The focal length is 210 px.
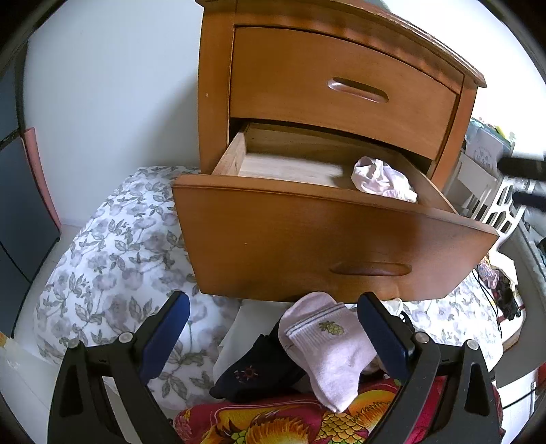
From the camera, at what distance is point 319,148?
404 mm

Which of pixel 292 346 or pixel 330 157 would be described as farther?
pixel 330 157

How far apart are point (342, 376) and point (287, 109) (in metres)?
0.323

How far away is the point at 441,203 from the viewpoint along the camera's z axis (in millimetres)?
266

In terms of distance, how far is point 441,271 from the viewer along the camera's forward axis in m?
0.199

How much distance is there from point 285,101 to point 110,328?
0.482 metres

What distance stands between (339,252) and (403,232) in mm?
63

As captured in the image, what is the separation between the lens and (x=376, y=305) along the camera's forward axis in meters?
0.091

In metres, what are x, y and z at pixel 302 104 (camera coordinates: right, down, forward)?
(0.043, -0.188, 0.258)

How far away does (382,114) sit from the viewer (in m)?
0.253

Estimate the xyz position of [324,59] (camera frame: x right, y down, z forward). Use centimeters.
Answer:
(7.2, -24.0, 20.6)

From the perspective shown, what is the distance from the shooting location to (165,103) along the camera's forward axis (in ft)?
1.826

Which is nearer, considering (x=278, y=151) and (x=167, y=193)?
(x=278, y=151)

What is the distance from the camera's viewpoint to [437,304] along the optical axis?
372 mm

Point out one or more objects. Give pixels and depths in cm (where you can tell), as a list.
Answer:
- red patterned blanket [290, 424]
- pink sock [338, 352]: 14.8 cm
- dark sock [259, 369]: 20.2 cm

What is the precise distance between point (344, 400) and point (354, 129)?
33.8 centimetres

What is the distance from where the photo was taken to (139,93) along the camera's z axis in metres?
0.515

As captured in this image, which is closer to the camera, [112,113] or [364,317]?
[364,317]
